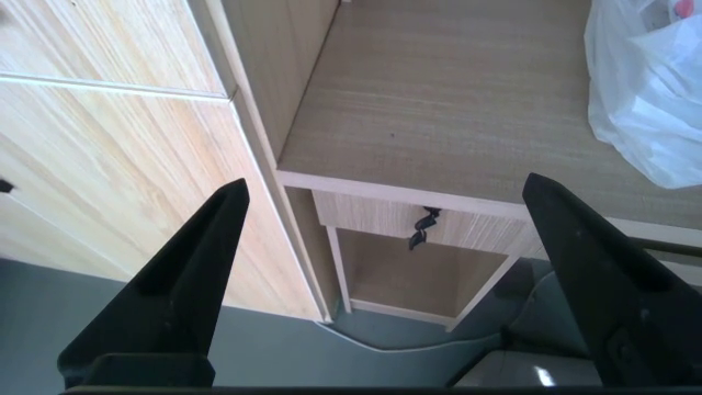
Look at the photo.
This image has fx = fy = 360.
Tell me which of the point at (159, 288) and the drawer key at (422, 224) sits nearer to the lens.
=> the point at (159, 288)
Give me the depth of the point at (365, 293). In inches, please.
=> 34.2 in
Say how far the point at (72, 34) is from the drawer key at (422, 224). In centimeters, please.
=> 33.5 cm
